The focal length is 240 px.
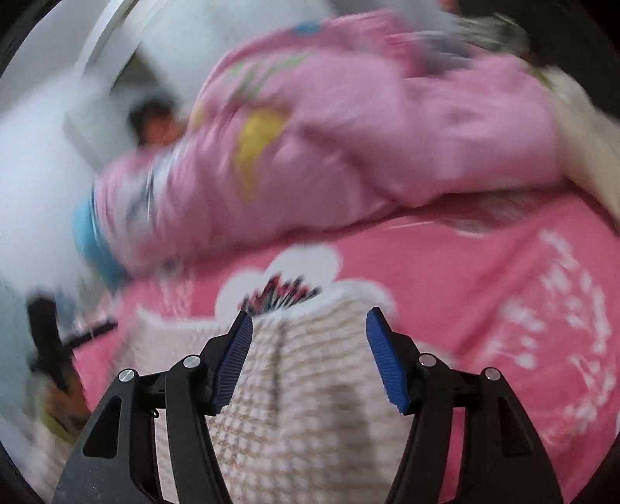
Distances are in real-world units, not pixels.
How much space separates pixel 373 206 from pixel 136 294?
683mm

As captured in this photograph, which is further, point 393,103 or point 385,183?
point 385,183

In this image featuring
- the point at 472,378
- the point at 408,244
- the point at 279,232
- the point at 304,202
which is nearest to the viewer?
the point at 472,378

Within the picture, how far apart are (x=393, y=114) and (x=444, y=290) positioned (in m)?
0.172

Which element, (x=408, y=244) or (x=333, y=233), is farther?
(x=333, y=233)

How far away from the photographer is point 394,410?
11.8 centimetres

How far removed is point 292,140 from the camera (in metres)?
0.261

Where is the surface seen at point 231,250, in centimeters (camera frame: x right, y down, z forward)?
(-14.0, -1.3, 43.0)

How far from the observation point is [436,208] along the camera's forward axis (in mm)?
250

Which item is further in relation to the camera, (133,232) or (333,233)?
(133,232)

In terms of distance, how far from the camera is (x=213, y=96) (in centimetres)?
31.2

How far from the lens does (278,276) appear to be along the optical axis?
0.316 meters

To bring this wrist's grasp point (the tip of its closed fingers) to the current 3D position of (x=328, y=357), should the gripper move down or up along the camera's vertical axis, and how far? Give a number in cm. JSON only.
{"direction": "down", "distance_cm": 3.7}

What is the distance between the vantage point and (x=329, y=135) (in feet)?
0.772

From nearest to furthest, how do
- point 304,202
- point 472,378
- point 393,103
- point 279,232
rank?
point 472,378, point 393,103, point 304,202, point 279,232

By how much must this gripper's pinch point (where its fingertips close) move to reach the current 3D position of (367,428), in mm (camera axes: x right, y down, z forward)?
(36, 70, -13)

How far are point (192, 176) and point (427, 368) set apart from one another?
377 millimetres

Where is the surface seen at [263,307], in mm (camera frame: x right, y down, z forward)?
(-54, 63, 292)

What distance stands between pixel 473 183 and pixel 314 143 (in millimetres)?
183

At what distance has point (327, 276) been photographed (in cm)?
27.4

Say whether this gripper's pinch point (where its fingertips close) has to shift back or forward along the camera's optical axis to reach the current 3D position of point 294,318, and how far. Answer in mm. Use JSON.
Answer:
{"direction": "forward", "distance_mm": 74}

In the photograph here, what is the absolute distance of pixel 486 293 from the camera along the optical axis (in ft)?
0.520

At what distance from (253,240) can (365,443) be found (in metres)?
0.338

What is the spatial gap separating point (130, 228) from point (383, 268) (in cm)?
48.4

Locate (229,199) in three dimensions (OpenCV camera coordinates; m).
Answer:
(-0.110, -0.082, 0.323)

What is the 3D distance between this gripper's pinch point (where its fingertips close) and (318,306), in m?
0.075

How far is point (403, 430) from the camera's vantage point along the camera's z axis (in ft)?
0.347
